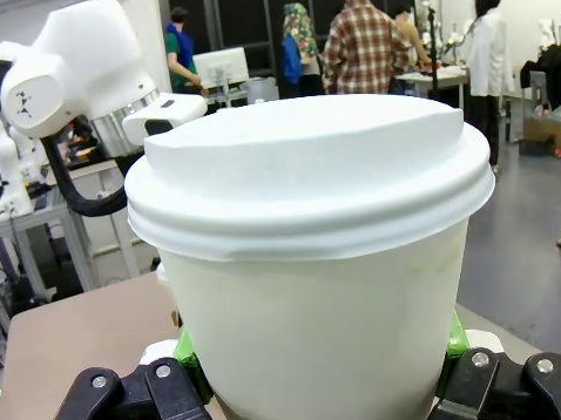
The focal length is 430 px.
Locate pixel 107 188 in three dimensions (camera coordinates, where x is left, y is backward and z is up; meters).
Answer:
(0.855, -1.992, 0.101)

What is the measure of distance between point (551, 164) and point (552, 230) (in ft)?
4.77

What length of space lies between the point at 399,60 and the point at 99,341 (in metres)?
2.59

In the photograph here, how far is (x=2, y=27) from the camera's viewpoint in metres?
4.67

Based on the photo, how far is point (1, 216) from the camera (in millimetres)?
1829

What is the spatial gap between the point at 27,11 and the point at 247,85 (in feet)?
11.09

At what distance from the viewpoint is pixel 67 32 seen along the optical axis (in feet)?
1.24

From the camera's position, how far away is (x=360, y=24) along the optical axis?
2.28m

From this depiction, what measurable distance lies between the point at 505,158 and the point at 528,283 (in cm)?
227.2

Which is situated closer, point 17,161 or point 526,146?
point 17,161

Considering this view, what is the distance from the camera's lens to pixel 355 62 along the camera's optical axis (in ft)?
7.71

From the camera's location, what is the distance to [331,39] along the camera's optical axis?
2.38m

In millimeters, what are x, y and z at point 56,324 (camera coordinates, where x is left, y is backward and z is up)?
(461, -777, -238)

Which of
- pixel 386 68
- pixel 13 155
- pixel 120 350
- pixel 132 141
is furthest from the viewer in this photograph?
pixel 386 68

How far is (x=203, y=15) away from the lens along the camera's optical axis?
5706mm

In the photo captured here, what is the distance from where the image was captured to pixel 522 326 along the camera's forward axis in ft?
5.97

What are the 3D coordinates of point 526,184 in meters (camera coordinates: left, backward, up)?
(-2.168, -3.341, 0.206)

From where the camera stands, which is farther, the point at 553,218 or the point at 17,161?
the point at 553,218

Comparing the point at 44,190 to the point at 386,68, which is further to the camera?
the point at 386,68

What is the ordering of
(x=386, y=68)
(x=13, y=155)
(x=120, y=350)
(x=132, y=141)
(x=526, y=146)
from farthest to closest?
(x=526, y=146)
(x=386, y=68)
(x=13, y=155)
(x=120, y=350)
(x=132, y=141)

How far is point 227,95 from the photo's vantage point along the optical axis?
499.1cm

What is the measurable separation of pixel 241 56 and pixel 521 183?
10.910ft

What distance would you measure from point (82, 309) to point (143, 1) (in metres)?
5.82
